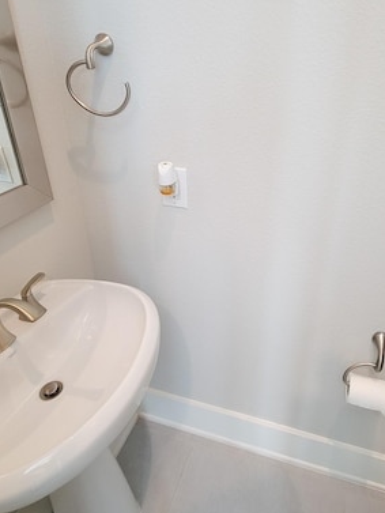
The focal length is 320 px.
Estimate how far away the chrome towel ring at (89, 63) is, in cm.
74.6
